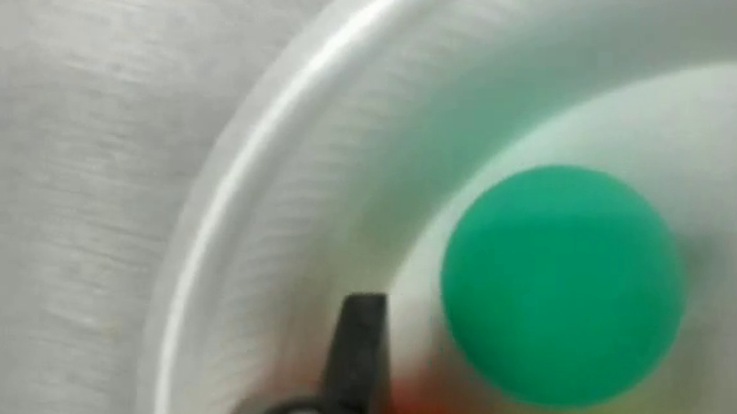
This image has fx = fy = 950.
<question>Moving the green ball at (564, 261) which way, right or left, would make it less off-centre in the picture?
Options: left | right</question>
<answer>left</answer>
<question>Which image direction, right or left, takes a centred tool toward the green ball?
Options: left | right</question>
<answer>right</answer>
